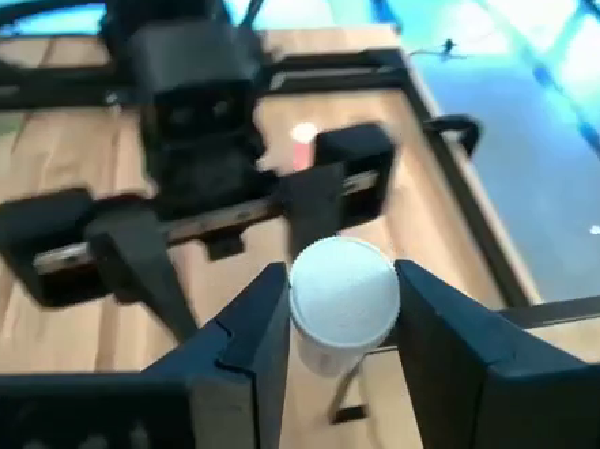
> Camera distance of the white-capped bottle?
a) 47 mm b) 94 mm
b
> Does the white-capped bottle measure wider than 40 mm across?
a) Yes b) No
b
